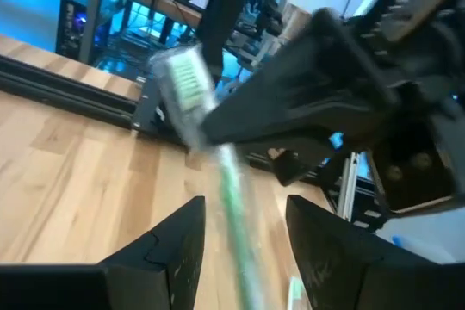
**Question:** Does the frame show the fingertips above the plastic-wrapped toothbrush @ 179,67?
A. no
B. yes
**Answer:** A

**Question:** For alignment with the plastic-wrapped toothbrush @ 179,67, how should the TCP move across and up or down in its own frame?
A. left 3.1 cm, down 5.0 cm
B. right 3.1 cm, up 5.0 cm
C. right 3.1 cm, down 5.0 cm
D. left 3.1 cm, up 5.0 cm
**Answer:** D

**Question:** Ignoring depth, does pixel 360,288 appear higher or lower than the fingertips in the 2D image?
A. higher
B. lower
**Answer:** B

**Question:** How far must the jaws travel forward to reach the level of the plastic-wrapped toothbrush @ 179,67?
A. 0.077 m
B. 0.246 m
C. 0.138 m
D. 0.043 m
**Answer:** D

